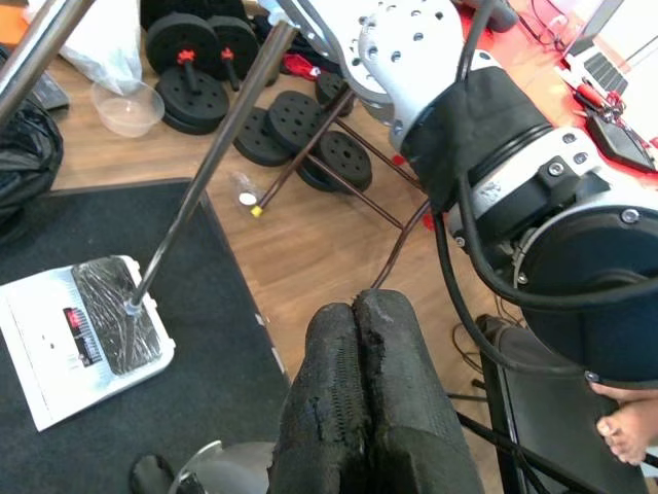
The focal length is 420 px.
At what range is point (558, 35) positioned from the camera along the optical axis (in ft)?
3.050

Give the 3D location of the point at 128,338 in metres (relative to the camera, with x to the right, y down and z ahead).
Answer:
(-0.360, 0.165, 0.696)

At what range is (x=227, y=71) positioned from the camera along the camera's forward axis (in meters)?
1.129

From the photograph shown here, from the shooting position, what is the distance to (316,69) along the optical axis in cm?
143.9

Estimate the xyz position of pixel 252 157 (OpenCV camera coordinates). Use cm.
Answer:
(-23.7, -22.6, 112.7)

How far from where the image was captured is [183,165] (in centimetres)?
101.1

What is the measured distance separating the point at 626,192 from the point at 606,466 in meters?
0.990

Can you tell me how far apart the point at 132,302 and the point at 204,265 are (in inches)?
8.99

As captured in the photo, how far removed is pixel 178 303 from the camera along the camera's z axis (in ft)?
2.794

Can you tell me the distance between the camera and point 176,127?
104.0cm

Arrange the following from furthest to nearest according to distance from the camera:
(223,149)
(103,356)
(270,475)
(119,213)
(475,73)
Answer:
(119,213)
(103,356)
(223,149)
(475,73)
(270,475)

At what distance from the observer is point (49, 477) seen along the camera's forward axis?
623 millimetres

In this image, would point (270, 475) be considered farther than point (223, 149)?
No

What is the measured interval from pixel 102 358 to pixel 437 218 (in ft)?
2.157

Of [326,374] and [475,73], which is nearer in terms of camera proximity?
[326,374]

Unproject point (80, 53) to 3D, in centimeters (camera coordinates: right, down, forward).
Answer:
(-58.8, -42.4, 92.9)

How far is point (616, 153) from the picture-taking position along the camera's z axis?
0.723 metres

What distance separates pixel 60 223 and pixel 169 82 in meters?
0.446

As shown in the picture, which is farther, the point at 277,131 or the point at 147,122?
the point at 277,131

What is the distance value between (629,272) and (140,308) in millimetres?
744

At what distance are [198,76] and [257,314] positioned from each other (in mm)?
640

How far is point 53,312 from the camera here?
0.704 meters

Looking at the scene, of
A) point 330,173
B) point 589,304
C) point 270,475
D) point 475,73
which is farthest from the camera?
point 330,173
